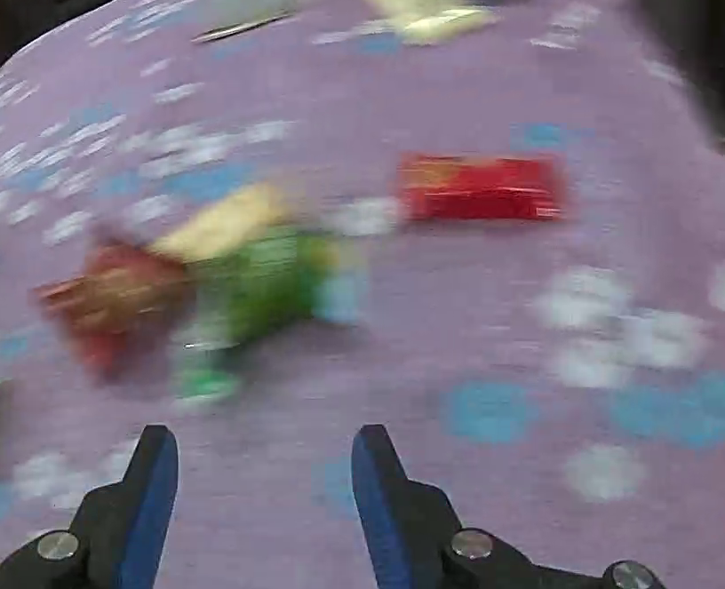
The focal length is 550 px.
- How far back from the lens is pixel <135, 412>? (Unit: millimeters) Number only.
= 204
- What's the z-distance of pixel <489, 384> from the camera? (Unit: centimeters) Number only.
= 17.5
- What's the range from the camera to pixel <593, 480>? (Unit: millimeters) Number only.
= 146
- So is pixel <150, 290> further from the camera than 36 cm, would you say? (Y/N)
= N.
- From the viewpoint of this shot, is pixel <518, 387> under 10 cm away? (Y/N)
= N.
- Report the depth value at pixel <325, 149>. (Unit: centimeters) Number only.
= 27.1
